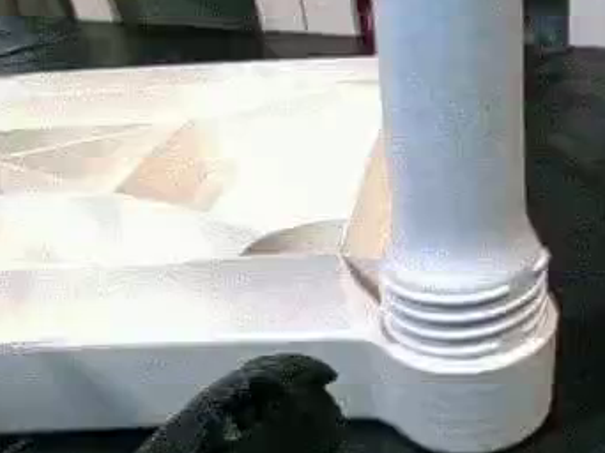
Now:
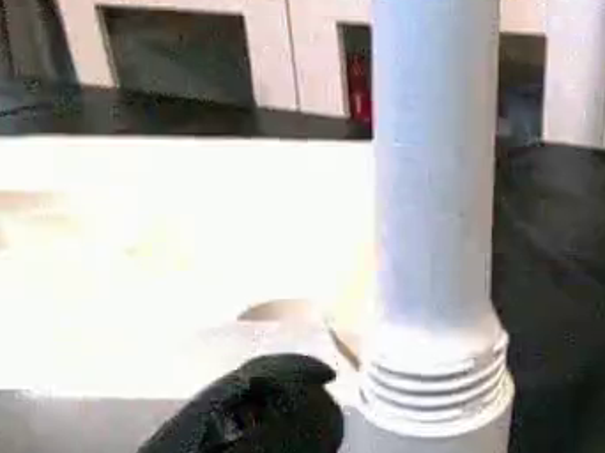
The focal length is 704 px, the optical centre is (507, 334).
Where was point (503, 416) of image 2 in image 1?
[546, 346]
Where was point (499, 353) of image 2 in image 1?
[539, 274]
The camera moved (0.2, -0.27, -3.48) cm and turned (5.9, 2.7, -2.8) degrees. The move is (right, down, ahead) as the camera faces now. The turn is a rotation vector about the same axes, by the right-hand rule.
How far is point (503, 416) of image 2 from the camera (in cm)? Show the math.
Same point in image 1: (546, 346)
Lens distortion: small
With the camera's turn undone = (546, 346) rotated by (-5.9, -2.7, 2.8) degrees = (511, 420)
Disparity in x = 511 - 503 = 8 px, too small to triangulate
Depth by eye ≈ 27.9 cm
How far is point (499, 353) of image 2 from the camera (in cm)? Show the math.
Same point in image 1: (539, 274)
Lens distortion: small
With the camera's turn undone = (539, 274) rotated by (-5.9, -2.7, 2.8) degrees = (507, 347)
Disparity in x = 507 - 499 = 8 px, too small to triangulate
Depth by eye ≈ 27.3 cm
